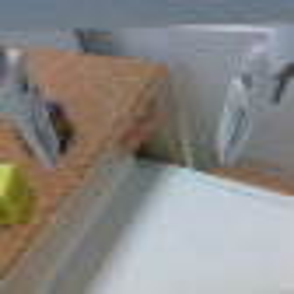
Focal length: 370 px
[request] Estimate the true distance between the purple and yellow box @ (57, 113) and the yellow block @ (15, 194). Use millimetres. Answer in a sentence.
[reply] A string stretched from the purple and yellow box @ (57, 113) to the yellow block @ (15, 194) would measure 86 millimetres.
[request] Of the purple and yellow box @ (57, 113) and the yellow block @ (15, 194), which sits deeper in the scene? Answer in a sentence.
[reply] Between the purple and yellow box @ (57, 113) and the yellow block @ (15, 194), the greater distance from the camera belongs to the purple and yellow box.
